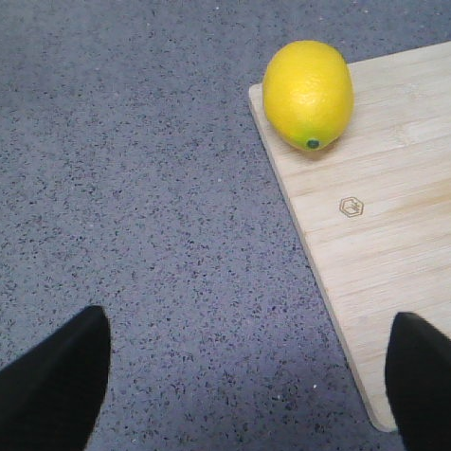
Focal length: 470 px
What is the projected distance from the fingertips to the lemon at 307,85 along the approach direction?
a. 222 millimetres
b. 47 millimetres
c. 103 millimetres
a. 222 millimetres
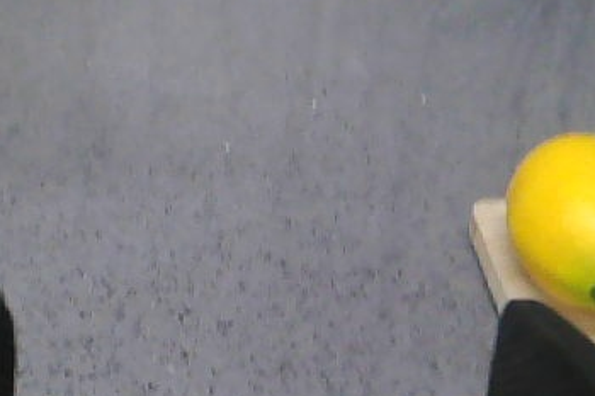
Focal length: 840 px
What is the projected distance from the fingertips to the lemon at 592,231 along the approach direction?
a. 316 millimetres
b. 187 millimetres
b. 187 millimetres
